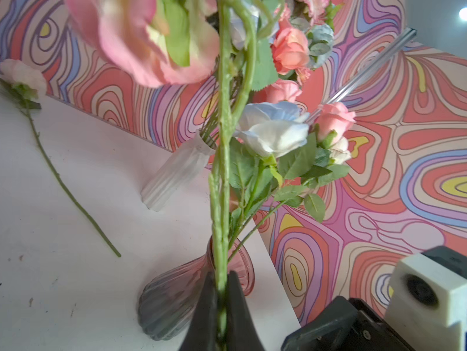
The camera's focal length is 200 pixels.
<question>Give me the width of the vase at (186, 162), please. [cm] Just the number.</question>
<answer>7.3</answer>
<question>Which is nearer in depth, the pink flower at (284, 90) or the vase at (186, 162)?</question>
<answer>pink flower</answer>
